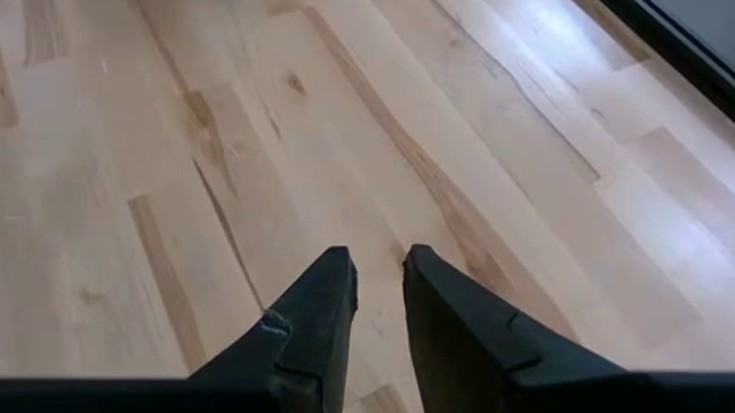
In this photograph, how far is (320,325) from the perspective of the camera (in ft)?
0.233

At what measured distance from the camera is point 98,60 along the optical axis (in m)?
0.334

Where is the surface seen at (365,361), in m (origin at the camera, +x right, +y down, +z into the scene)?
(-0.002, 0.078, 0.262)

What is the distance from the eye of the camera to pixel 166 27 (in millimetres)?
357

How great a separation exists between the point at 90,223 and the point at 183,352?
9.3 cm

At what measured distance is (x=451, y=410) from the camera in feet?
0.265

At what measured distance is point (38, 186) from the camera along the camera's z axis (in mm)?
283

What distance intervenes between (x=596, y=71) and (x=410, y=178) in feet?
0.598

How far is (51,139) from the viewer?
0.983 ft

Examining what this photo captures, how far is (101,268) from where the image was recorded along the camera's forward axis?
266 millimetres

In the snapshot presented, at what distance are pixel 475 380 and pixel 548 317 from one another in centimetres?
23.5

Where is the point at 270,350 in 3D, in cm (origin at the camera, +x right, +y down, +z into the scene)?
(-1.2, 1.8, 6.4)

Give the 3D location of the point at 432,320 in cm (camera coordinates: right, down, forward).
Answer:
(1.1, 1.9, 8.6)

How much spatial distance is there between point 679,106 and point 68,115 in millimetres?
423

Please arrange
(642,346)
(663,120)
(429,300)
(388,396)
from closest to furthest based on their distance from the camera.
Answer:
(429,300)
(388,396)
(642,346)
(663,120)

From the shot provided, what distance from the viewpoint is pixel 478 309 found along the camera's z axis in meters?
0.078

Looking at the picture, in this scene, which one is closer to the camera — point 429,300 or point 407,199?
point 429,300

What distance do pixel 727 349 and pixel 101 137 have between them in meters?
0.380

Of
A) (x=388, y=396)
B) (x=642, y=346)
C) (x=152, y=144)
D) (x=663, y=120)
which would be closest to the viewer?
(x=388, y=396)

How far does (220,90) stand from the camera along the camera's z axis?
0.335 metres

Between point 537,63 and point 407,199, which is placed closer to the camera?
point 407,199

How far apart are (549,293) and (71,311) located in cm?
25.6

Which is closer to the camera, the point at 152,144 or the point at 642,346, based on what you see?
the point at 642,346
